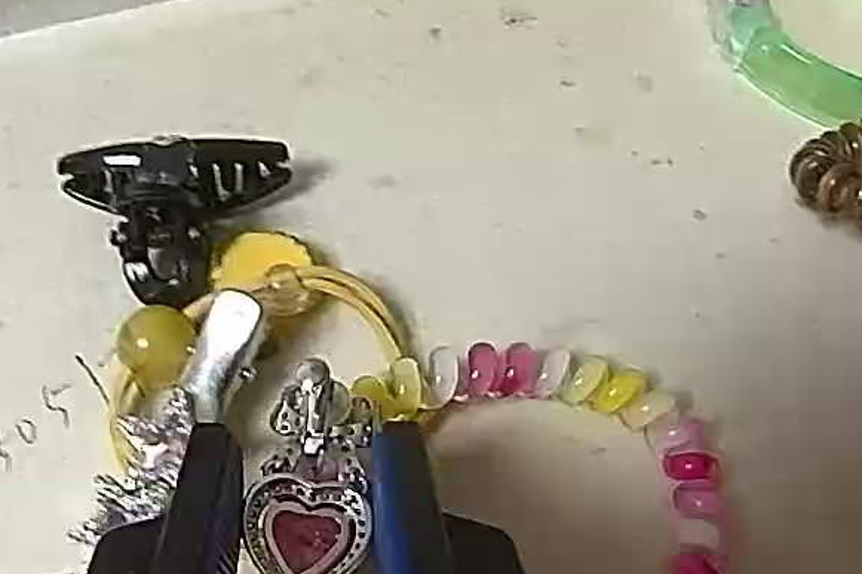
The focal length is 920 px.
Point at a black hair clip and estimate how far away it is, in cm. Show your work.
Pixel: (163, 189)
Edge pixels: (170, 137), (194, 298)
Apparent size = sqrt((194 - 170)^2 + (298 - 137)^2) = 163 px
Actual size ≈ 2.9 cm
Depth = focal length * actual size / apparent size = 920 * 2.9 / 163 = 16.4 cm
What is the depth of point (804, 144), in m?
0.170
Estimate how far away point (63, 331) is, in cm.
15.9
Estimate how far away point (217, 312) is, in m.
0.145
